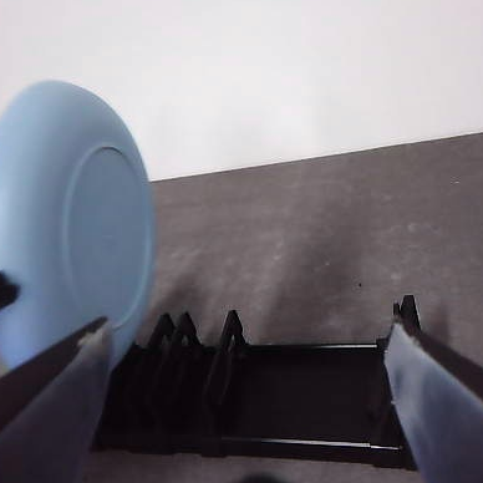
1. How much farther forward along the gripper's axis is the blue plate at (62, 199) than the fingertips in centimetres?
23.3 cm
2. Tell me the sideways distance I'd have to cover to line up with the blue plate at (62, 199). In centimetres, please.
left 12.2 cm
